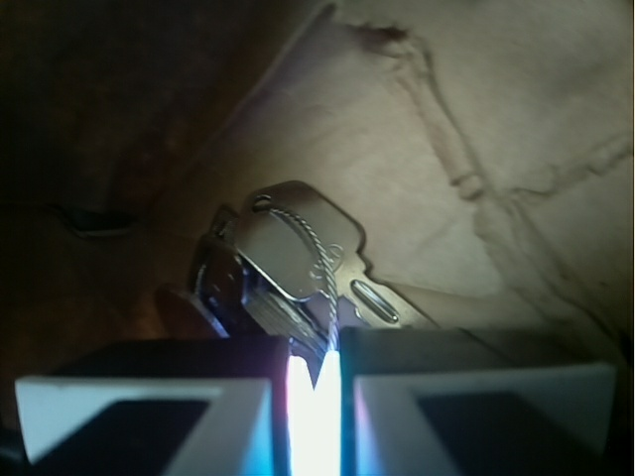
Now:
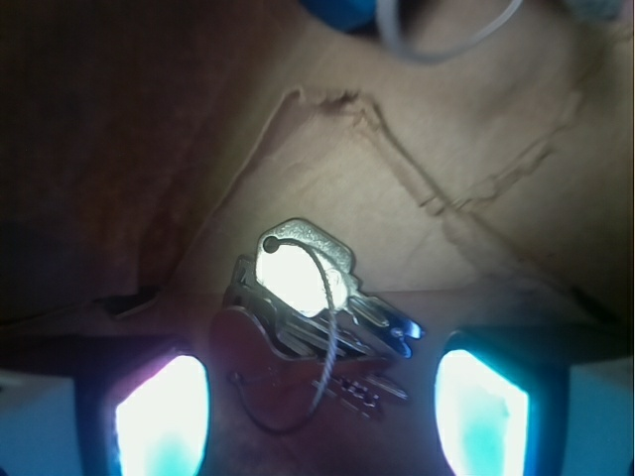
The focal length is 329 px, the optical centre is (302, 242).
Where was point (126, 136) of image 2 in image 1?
[129, 27]
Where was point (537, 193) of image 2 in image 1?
[604, 201]
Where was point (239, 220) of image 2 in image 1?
[236, 160]
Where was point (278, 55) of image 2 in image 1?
out of view
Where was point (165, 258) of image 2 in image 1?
[147, 185]
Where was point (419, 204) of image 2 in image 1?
[451, 182]
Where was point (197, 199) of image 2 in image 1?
[197, 127]
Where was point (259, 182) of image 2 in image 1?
[269, 121]
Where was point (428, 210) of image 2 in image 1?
[460, 191]
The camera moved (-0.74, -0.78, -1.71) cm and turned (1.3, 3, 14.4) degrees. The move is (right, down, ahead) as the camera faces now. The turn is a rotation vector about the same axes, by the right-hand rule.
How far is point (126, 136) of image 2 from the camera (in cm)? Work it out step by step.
Same point in image 1: (129, 27)
Lens distortion: too large to triangulate
Depth ≈ 8.8 cm
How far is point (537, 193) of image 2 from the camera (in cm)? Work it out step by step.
Same point in image 1: (604, 201)
Lens distortion: too large to triangulate
Depth ≈ 7.5 cm
